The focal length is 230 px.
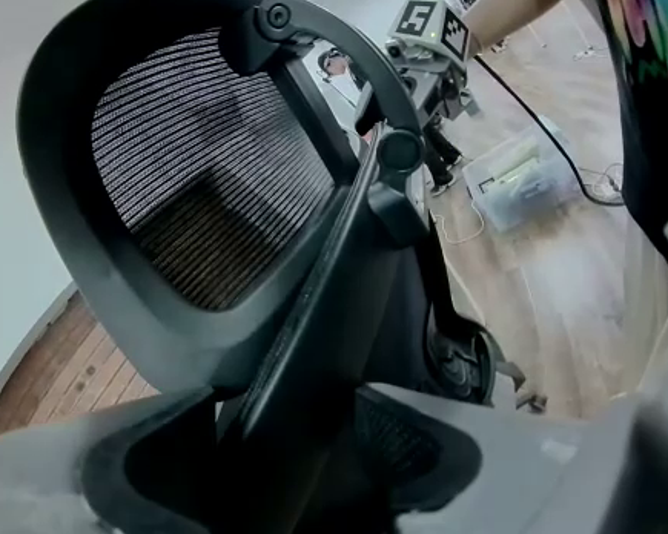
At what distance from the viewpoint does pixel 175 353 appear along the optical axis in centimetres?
9.1

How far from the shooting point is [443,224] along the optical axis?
5.456 ft

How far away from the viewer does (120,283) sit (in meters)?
0.080

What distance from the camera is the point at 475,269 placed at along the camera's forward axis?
122.3cm

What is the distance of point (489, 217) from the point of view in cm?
119.4

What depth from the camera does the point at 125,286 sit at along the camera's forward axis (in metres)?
0.081
